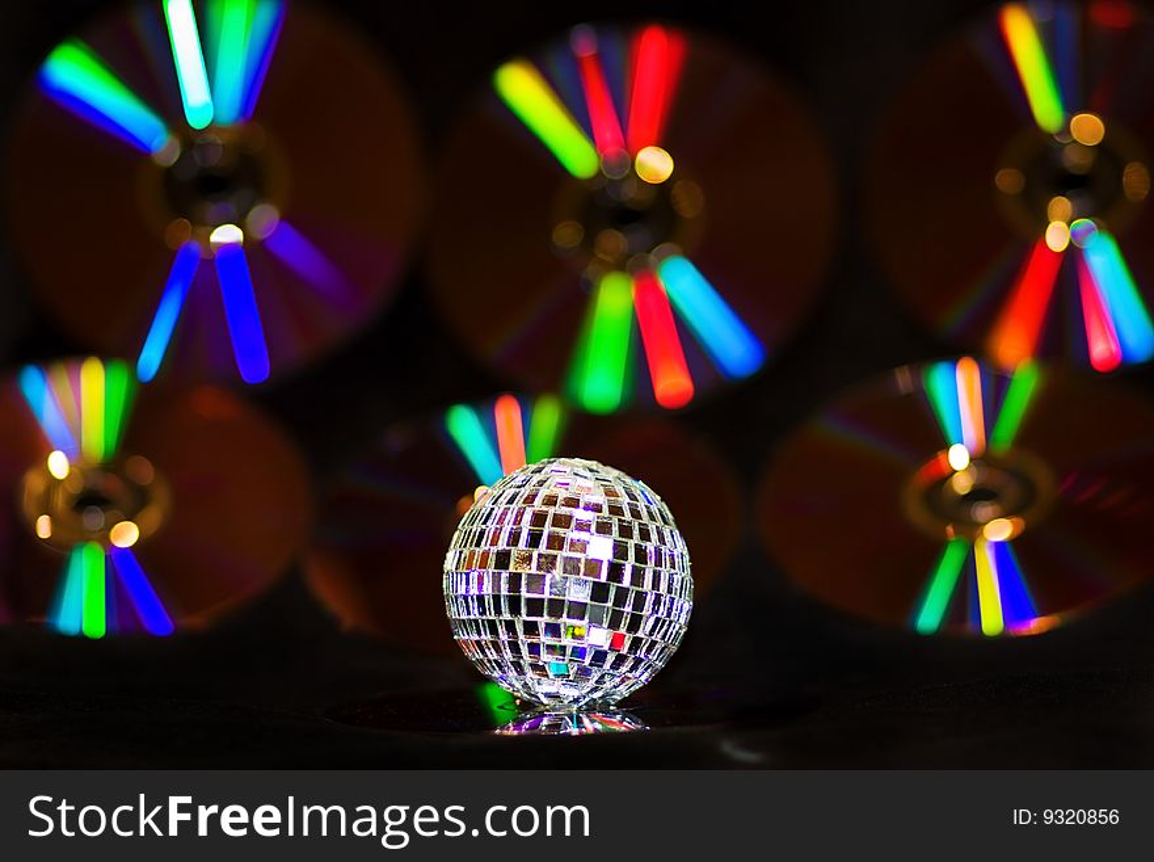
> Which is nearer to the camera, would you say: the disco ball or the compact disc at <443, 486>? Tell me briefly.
The disco ball, I think.
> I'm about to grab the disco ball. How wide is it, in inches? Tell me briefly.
About 2.2 in across.
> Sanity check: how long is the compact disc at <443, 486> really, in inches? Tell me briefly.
It measures roughly 4.7 in.
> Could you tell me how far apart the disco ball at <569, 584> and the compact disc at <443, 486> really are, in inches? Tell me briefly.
approx 6.2 in
